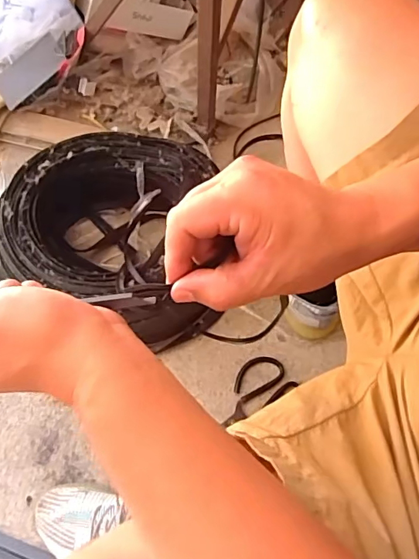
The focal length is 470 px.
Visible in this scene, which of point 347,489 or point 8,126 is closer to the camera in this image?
point 347,489

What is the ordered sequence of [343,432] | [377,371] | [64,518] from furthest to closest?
1. [64,518]
2. [377,371]
3. [343,432]

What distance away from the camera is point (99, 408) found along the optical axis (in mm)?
262

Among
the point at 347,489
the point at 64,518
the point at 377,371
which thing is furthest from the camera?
the point at 64,518

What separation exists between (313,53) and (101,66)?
0.677 m

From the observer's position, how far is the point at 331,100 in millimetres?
473

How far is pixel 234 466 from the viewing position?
0.273 m

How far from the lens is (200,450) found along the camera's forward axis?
266 millimetres

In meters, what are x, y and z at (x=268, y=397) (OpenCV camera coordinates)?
(0.095, 0.195, 0.813)

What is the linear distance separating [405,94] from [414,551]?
0.380 meters

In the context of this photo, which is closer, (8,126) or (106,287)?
(106,287)

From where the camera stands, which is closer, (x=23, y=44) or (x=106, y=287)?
(x=106, y=287)

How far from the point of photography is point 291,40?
51.7 centimetres

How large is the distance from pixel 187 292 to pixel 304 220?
8.7cm

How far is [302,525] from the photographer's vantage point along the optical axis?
0.272 m

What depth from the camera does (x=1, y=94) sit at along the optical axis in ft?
3.166

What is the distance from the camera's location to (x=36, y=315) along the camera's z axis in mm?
260

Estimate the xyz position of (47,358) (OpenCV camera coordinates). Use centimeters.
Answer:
(-9.3, 4.5, 26.5)

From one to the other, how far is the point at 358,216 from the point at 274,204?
6.1 cm

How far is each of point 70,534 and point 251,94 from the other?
89.6 cm

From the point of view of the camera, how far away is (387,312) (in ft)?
1.618

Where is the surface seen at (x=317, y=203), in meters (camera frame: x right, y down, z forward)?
(0.067, -0.049, 0.299)

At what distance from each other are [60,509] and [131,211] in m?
0.507
